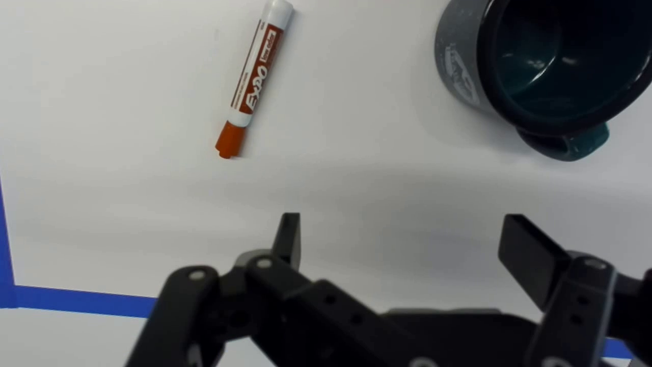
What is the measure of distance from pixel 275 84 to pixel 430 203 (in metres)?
0.163

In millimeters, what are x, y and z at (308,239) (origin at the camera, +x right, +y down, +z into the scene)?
(-18, 48, 329)

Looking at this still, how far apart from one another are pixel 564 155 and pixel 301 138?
0.183 metres

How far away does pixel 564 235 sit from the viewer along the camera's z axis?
0.340 metres

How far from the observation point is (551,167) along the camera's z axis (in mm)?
317

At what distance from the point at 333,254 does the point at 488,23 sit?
0.218 meters

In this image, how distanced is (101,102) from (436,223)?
287 mm

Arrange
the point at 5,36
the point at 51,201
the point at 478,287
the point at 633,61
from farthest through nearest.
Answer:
the point at 478,287 → the point at 51,201 → the point at 5,36 → the point at 633,61

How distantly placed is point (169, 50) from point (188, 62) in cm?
1.5

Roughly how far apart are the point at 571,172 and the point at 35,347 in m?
0.513

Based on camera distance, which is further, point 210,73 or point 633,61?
point 210,73

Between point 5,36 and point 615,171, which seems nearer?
point 5,36

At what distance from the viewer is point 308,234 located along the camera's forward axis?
327 millimetres

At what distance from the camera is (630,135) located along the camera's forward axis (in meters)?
0.309

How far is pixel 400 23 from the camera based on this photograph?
0.892ft

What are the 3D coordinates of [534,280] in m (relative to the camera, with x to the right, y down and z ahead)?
(0.074, 0.034, 0.134)

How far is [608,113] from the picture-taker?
21.3 cm

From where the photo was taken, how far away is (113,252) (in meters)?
0.325

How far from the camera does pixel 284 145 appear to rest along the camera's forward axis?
0.982ft

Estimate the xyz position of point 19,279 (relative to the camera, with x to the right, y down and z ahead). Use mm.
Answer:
(-272, 83, 329)

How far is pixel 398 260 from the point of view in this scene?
1.120 ft

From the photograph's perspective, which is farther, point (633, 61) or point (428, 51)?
point (428, 51)

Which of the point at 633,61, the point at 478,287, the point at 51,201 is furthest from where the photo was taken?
the point at 478,287
